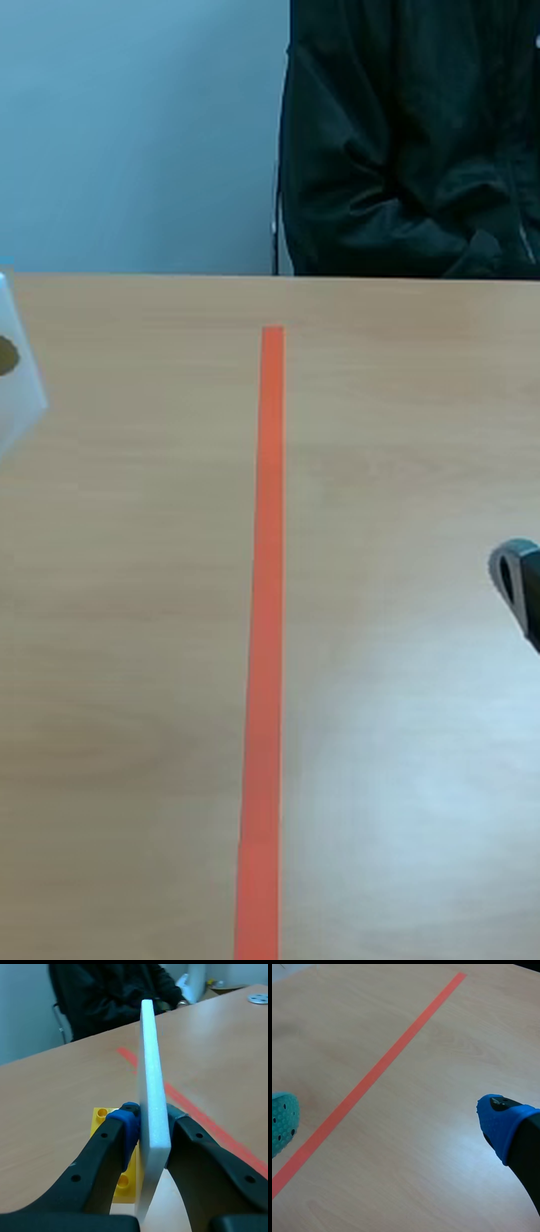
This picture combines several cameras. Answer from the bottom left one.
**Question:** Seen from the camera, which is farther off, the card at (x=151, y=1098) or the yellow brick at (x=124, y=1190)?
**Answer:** the yellow brick

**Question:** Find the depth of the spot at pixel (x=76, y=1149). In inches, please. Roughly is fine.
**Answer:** 11 in

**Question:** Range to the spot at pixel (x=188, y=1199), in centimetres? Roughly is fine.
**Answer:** 9 cm

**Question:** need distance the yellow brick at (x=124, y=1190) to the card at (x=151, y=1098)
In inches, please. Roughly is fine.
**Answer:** 3 in

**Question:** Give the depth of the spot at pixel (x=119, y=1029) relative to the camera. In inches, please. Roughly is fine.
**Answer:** 20 in

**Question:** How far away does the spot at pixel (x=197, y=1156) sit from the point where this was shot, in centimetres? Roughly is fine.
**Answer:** 8 cm

